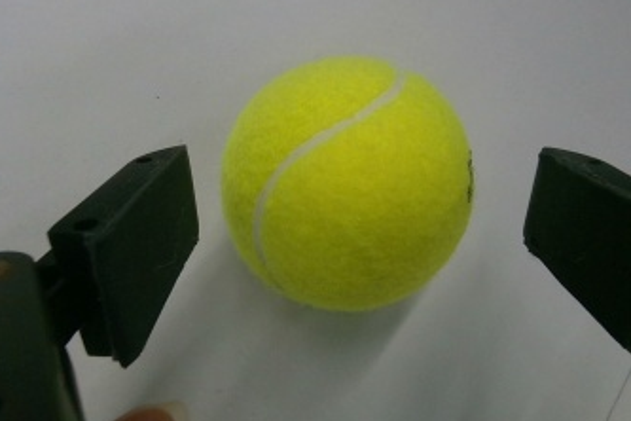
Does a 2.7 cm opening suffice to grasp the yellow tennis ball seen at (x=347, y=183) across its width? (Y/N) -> N
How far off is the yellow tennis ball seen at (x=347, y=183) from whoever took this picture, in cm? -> It's roughly 8.1 cm from the lens.
